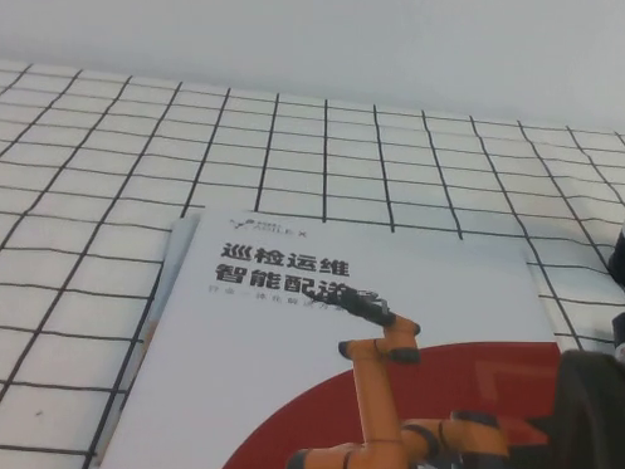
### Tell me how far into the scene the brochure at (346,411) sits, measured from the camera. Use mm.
roughly 350 millimeters

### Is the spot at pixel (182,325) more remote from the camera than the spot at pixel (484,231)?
nope

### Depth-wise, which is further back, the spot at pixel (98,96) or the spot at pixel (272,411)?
the spot at pixel (98,96)

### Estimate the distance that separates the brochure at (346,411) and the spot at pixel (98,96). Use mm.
roughly 447 millimeters

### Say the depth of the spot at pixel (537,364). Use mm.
roughly 397 millimeters

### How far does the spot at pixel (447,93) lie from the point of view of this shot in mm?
roughly 756 millimeters

